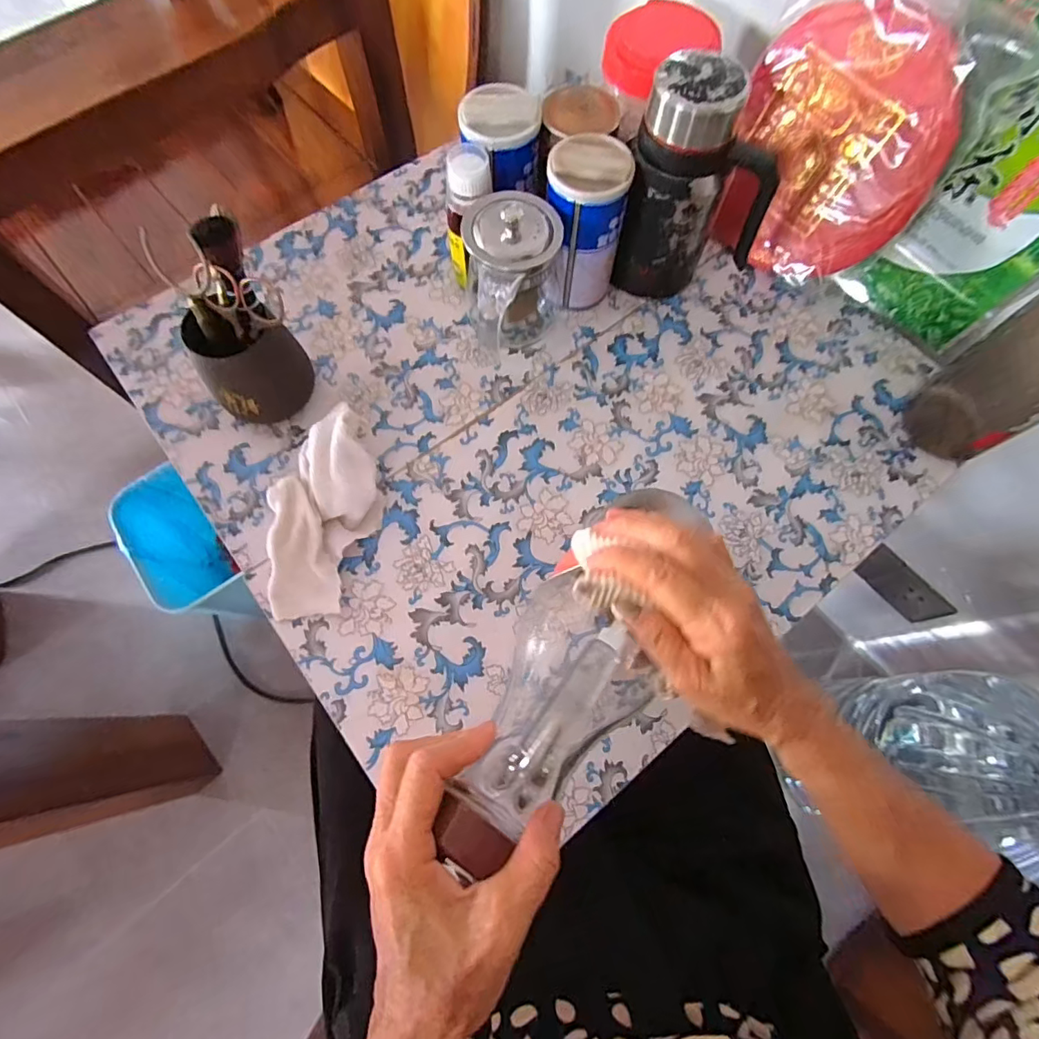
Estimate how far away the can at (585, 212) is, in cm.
44.9
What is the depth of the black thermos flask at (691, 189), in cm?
43.6
